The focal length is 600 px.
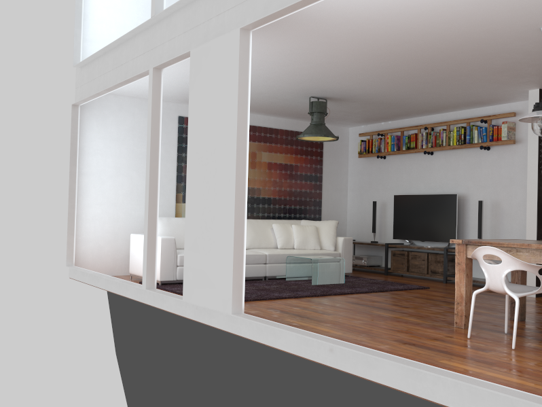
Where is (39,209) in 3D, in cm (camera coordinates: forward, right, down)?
(920, -352, 9)

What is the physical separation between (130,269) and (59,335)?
5.80ft

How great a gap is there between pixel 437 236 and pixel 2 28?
6938 millimetres

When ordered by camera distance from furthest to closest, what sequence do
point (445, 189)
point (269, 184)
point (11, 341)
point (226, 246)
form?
point (269, 184), point (445, 189), point (11, 341), point (226, 246)

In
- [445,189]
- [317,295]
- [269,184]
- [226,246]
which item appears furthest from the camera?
[269,184]

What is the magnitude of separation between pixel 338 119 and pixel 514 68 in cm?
389

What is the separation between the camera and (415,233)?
921 centimetres

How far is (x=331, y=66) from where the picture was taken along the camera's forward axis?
6.47 metres

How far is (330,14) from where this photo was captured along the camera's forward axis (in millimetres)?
4798

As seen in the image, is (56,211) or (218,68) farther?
(56,211)

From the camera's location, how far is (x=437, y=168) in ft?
30.0

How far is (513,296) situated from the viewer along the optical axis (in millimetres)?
4271

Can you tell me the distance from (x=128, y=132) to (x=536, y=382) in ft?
21.3

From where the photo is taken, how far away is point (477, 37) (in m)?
5.29

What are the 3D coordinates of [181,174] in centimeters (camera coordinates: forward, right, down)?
(892, -132, -43)

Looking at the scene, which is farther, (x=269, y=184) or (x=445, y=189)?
(x=269, y=184)

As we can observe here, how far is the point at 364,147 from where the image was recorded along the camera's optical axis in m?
10.2

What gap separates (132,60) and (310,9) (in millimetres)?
2464

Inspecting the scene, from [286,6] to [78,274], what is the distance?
5015mm

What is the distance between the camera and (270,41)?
560 centimetres

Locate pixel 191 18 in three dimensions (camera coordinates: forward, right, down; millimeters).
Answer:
(5276, -692, -1618)

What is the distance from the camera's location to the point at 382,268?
9.73m

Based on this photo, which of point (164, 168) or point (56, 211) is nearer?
point (164, 168)
